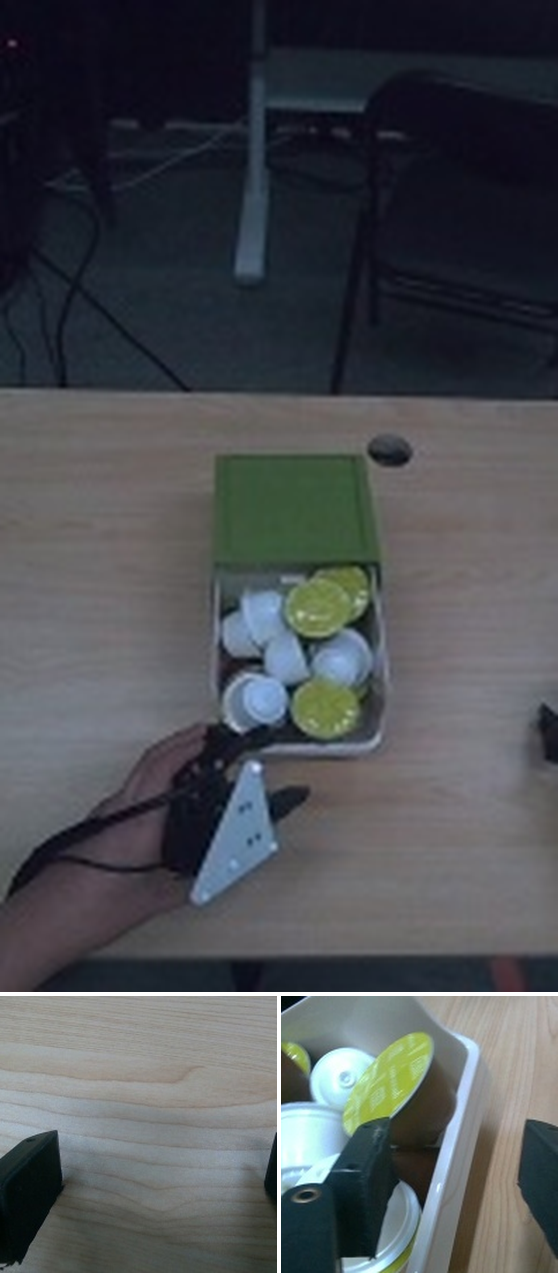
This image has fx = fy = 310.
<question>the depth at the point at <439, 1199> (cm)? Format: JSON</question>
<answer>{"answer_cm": 11.7}</answer>
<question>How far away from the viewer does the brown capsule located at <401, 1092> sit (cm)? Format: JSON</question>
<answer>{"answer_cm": 11.7}</answer>
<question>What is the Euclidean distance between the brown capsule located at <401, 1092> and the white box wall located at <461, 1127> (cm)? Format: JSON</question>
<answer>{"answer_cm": 3.3}</answer>
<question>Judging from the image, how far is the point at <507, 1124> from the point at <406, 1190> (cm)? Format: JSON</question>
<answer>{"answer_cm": 9.3}</answer>
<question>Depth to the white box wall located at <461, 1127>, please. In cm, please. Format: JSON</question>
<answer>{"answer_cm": 13.3}</answer>
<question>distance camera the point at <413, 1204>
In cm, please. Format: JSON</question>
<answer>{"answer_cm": 12.5}</answer>
